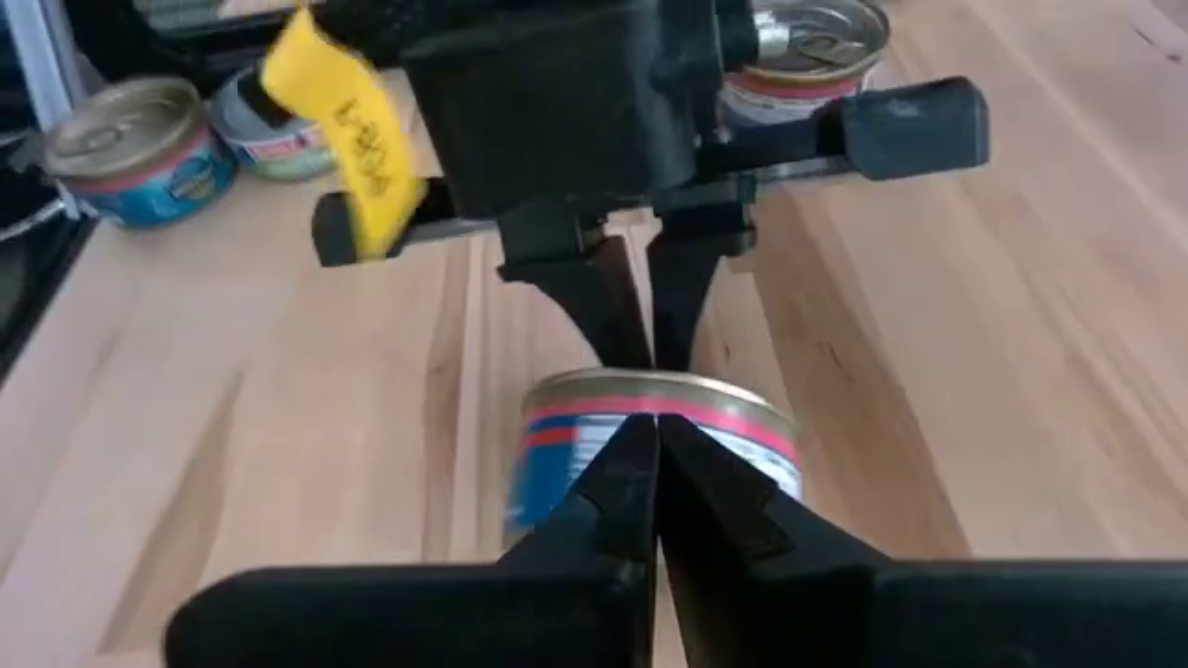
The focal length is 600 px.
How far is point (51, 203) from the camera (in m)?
0.35
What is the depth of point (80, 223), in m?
0.34
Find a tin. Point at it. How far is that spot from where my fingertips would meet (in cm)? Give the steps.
Where the fingertips would meet: at (664, 437), depth ≈ 10.9 cm
Tin: at (138, 156), depth ≈ 31.3 cm
Forward = object depth − fingertip depth = 31.3 − 10.9 = 20.4 cm
Right of the fingertips ≈ -25.7 cm
Down from the fingertips ≈ -11.2 cm
Distance = √(forward² + right² + down²) = √(20.4² + (-25.7)² + (-11.2)²) = 34.7 cm
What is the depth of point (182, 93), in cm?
34.0
